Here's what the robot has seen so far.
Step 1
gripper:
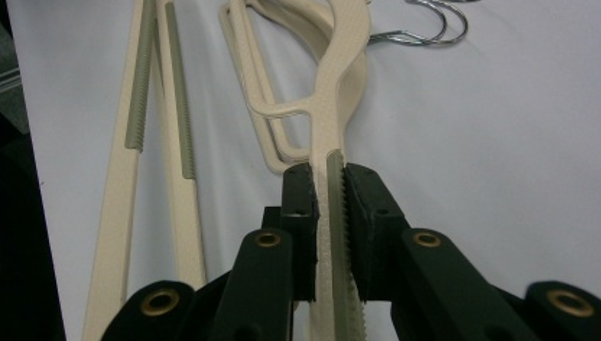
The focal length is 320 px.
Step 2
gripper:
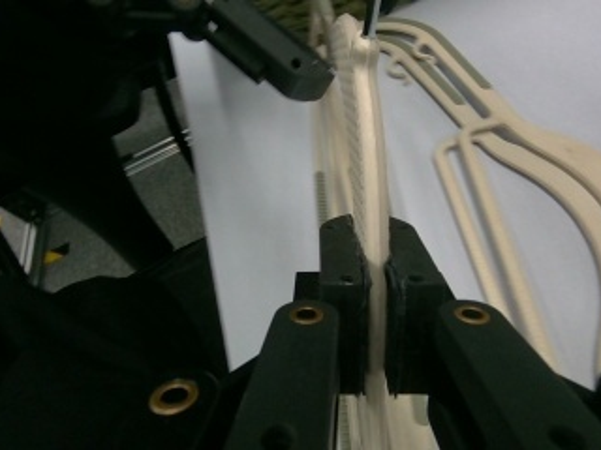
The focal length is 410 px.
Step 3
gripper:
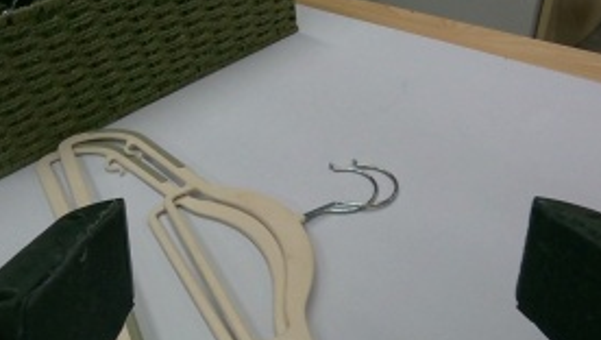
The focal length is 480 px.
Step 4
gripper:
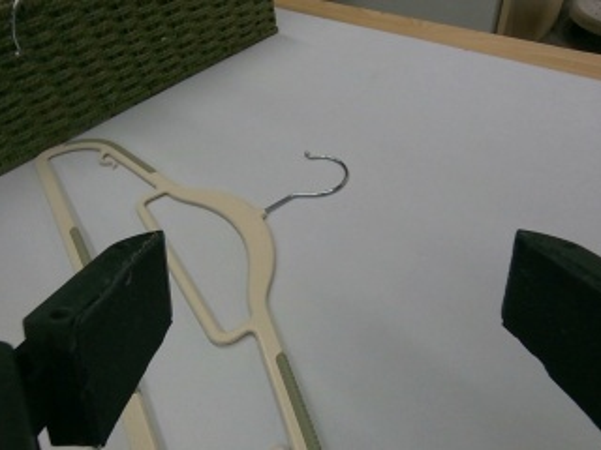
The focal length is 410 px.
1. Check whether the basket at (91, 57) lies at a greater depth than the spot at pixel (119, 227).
Yes
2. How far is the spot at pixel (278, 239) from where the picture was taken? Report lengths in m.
0.274m
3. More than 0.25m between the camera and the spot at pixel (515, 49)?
Yes
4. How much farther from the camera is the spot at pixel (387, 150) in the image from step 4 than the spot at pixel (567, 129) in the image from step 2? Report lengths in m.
0.116m
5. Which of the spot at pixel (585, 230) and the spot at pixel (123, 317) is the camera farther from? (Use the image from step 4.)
The spot at pixel (585, 230)
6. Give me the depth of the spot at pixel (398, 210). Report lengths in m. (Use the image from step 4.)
0.279m
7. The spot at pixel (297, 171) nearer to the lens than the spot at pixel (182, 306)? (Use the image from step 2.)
Yes
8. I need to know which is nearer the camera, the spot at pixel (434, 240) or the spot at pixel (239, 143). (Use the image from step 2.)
The spot at pixel (434, 240)
